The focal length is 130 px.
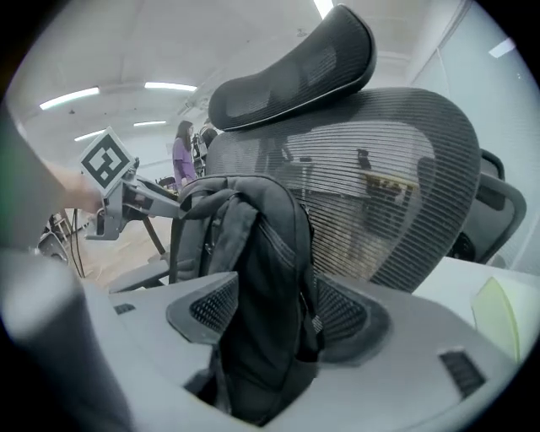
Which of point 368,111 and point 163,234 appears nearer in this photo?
point 368,111

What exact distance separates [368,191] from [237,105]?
316 millimetres

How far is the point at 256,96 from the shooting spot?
0.212 meters

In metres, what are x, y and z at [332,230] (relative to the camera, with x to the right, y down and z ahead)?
(0.078, 0.024, 0.156)

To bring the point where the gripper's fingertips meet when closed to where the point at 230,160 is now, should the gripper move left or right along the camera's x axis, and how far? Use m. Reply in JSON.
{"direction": "left", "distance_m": 0.099}

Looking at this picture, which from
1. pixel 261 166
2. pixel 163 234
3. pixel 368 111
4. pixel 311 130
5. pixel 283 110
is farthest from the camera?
pixel 163 234

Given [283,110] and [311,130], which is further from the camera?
[283,110]

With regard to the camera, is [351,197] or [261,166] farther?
[261,166]

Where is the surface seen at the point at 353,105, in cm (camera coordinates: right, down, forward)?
(9.5, -12.7, 10.8)

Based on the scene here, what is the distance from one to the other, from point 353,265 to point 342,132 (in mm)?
164

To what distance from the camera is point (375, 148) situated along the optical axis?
105 millimetres

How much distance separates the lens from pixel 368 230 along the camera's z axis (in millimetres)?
122

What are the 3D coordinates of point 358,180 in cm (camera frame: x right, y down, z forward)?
(9.6, -3.7, 12.6)

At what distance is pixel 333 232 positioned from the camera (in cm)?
15.5

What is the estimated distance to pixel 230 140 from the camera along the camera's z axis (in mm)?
291

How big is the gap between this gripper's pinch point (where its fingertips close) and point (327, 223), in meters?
0.104

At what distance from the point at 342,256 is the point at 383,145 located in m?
0.138

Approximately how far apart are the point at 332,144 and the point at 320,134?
0.024 metres

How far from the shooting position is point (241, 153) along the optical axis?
10.55 inches

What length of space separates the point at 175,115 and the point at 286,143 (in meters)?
6.013

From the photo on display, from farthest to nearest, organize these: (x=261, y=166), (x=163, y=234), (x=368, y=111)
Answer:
(x=163, y=234) > (x=261, y=166) > (x=368, y=111)

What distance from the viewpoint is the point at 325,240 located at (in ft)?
0.543

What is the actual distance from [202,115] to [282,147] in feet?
18.504

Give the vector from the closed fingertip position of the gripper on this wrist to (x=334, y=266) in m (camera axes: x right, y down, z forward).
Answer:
(0.092, 0.021, 0.050)

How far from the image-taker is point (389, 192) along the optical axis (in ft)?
0.335

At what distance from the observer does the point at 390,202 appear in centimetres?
10.2

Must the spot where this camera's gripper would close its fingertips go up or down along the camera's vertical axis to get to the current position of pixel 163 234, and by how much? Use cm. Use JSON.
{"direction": "down", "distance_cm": 29.2}
